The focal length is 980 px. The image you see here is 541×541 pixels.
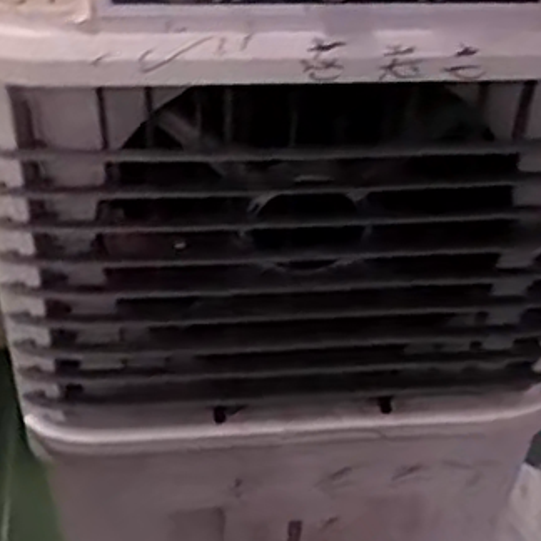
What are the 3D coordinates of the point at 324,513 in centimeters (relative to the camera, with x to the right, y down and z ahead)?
(8.1, 35.6, 147.1)

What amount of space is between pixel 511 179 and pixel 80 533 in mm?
803

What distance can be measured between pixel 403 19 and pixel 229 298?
0.425 metres

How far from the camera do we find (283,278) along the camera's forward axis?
45.80 inches

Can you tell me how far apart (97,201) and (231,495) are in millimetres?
553

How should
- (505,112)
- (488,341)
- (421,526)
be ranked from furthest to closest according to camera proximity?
(421,526) → (488,341) → (505,112)

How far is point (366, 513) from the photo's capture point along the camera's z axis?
1.483 meters

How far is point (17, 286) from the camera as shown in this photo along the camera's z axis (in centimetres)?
107.6

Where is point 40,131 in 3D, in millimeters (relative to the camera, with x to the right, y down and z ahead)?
(-226, -138, 964)

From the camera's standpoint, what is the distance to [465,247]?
3.656ft

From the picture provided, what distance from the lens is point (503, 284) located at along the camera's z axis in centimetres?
115.3

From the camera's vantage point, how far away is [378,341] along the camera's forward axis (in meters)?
1.206

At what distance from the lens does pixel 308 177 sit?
1041 millimetres

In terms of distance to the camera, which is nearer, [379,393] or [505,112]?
[505,112]

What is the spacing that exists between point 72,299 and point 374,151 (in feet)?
1.240

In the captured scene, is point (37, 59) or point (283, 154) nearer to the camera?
point (37, 59)

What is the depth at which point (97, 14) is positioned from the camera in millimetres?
829

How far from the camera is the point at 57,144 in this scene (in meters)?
0.972

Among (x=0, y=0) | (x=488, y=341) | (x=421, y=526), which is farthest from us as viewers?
(x=421, y=526)

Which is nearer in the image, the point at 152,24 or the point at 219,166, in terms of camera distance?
the point at 152,24

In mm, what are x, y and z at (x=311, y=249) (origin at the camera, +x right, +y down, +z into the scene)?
(48, -24, 1132)

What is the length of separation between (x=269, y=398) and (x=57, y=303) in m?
0.303

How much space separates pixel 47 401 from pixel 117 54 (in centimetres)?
51.3
